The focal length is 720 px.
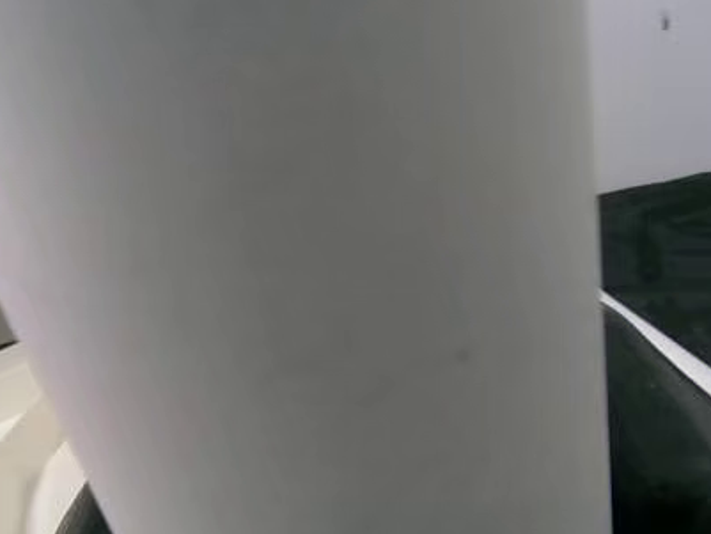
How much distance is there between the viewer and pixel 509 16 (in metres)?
0.049

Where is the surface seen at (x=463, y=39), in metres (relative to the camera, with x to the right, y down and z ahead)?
(0.007, -0.015, 0.048)

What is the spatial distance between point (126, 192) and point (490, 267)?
27 mm

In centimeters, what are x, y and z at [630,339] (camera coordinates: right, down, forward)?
(3.0, 0.8, 7.9)

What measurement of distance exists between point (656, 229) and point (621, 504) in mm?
438

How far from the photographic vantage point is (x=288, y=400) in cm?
5.4

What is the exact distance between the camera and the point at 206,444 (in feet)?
0.183

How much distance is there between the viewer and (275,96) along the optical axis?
0.153ft

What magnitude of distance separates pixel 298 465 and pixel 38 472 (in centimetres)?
28.3

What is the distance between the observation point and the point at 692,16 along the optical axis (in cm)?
47.0

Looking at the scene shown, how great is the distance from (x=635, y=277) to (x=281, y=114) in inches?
16.80

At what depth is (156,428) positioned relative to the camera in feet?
0.185

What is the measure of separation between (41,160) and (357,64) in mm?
23

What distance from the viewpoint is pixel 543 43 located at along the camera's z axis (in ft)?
0.168

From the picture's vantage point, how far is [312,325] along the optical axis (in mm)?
52

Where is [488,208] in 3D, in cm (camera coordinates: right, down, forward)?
(0.9, -0.4, 5.2)

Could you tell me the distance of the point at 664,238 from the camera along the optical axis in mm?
459

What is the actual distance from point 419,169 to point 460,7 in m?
0.011
